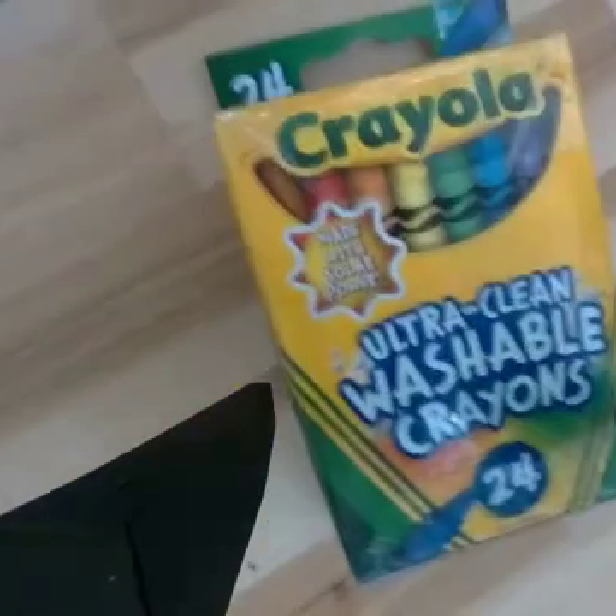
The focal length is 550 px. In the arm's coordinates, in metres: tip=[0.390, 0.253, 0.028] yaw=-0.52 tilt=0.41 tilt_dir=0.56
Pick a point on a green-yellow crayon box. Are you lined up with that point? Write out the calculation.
Green-yellow crayon box: pixel (420, 293)
Going straight down, the gripper lands at: (433, 404)
Offset right in the image: about -0.005 m
Offset up in the image: about 0.023 m
Image right, in the arm's axes = (cos(yaw), sin(yaw)) = (cos(-0.52), sin(-0.52)) = (0.868, -0.497)
Image up, in the arm's axes = (-sin(yaw), cos(yaw)) = (0.497, 0.868)
Move = offset right * image right + offset up * image up = -0.005 * (0.868, -0.497) + 0.023 * (0.497, 0.868) = (0.007, 0.022) m
New position = tip + move = (0.390, 0.253) + (0.007, 0.022) = (0.397, 0.275) m
Length of the move = sqrt(0.007^2 + 0.022^2) = 0.023 m
Lined up (within 0.02 m)? 0.023 >= 0.02, so no
